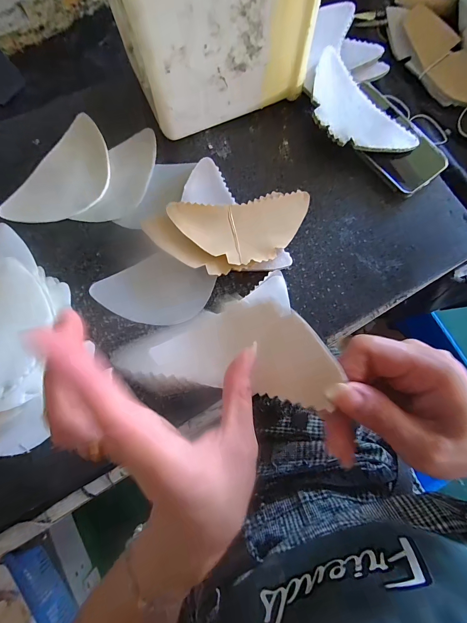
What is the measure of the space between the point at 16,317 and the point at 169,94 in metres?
0.25

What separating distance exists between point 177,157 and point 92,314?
0.655ft

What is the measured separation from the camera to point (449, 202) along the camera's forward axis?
1.071 ft

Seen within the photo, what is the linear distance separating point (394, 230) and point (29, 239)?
0.39 meters

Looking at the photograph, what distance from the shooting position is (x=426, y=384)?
0.478ft

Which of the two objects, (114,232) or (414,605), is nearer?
(414,605)

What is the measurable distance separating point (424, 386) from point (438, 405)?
0.01m

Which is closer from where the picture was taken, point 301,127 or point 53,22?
point 301,127

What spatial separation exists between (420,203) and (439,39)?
260mm

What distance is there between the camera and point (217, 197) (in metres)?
0.31

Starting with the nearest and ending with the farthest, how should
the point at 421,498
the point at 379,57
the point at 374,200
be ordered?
the point at 421,498 → the point at 374,200 → the point at 379,57

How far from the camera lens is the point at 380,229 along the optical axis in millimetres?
315

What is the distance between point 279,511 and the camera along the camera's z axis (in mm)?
303

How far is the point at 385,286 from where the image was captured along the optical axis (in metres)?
0.30

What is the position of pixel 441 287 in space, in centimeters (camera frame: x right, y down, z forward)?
(26.8, -3.1, 36.8)

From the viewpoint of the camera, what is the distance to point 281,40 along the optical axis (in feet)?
0.88

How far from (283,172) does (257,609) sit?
1.262 feet

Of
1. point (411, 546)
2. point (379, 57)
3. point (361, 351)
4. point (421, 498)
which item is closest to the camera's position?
point (361, 351)

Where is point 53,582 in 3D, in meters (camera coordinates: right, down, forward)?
(-0.414, 0.622, 0.658)

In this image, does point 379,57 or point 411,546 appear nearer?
point 411,546

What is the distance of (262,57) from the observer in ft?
0.90

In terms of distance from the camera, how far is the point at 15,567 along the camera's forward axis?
0.60 metres

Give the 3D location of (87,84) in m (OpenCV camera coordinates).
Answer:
(-0.193, -0.299, 0.377)
